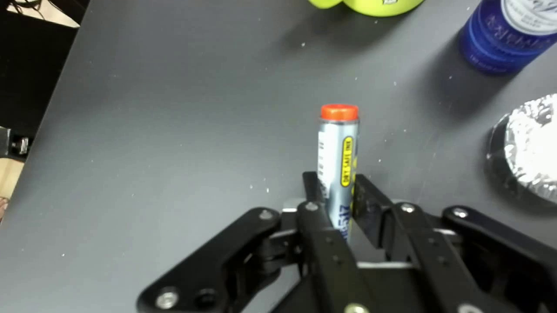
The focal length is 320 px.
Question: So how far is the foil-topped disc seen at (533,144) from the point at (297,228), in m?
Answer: 0.176 metres

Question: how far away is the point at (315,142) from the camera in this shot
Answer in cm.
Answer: It's 24.1 centimetres away.

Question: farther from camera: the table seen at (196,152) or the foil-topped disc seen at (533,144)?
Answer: The more distant is the table.

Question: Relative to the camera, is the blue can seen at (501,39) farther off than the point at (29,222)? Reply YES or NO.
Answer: NO

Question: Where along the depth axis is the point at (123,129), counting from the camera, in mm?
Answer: 266 millimetres or so.

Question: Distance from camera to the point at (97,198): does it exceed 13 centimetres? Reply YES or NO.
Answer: YES

